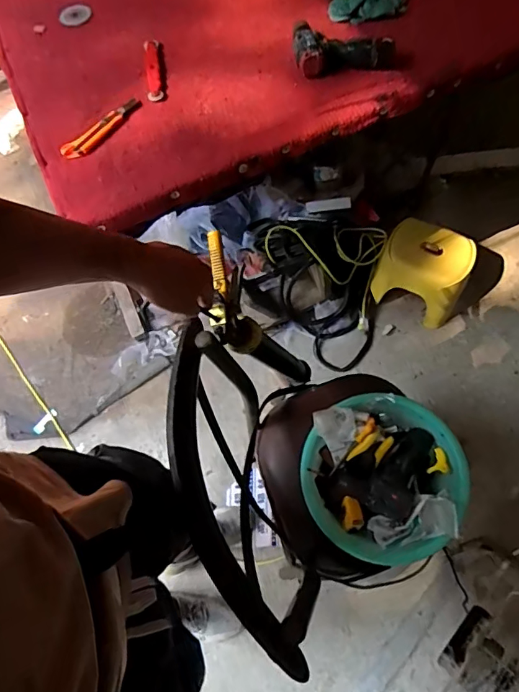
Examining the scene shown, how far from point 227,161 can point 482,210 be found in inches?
53.57

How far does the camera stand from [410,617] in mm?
1251

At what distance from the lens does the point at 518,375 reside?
1.557m

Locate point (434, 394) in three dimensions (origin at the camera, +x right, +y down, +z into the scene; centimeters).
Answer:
(58.5, 16.3, 156.1)

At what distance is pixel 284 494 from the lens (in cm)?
103.2

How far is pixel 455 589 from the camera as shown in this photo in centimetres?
126.4

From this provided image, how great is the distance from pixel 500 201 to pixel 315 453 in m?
1.481

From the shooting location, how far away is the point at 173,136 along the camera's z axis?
0.932 meters

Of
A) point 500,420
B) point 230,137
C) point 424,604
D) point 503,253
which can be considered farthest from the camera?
point 503,253

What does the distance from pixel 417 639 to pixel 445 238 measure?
1.183m

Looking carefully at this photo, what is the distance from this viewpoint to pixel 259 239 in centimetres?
165.6

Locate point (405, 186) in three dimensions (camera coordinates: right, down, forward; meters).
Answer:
(0.557, -0.607, 1.776)

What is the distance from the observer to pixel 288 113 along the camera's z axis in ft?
3.205

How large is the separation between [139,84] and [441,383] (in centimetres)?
123.8

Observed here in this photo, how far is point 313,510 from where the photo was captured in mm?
940

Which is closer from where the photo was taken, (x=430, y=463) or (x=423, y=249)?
(x=430, y=463)

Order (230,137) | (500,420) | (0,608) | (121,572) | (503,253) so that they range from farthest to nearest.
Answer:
(503,253) > (500,420) > (230,137) > (121,572) > (0,608)

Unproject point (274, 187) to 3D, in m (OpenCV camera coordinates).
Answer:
(0.055, -0.603, 1.772)

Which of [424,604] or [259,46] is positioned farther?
[424,604]

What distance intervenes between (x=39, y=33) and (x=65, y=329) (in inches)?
36.34

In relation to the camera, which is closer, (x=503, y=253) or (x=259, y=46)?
(x=259, y=46)

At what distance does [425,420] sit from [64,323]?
52.04 inches

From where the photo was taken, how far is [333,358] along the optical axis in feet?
5.356
